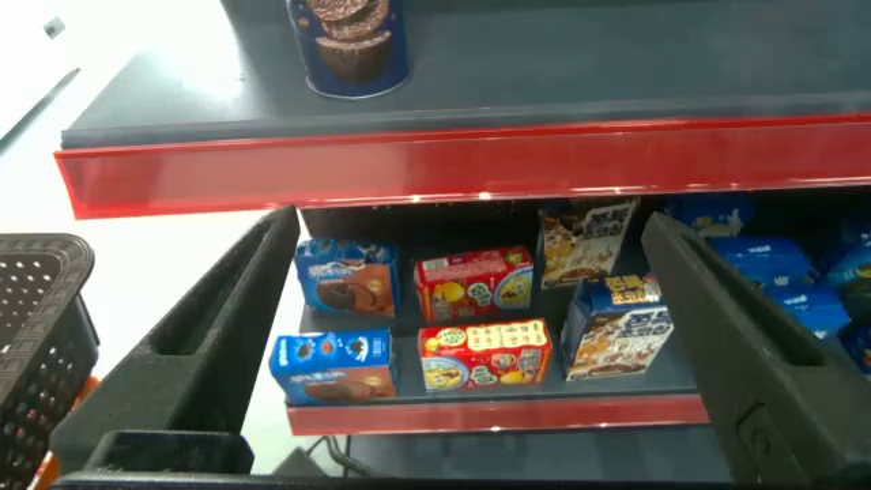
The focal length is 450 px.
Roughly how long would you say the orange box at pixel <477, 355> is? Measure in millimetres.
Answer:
around 150 mm
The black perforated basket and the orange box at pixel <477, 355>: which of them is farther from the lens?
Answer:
the orange box
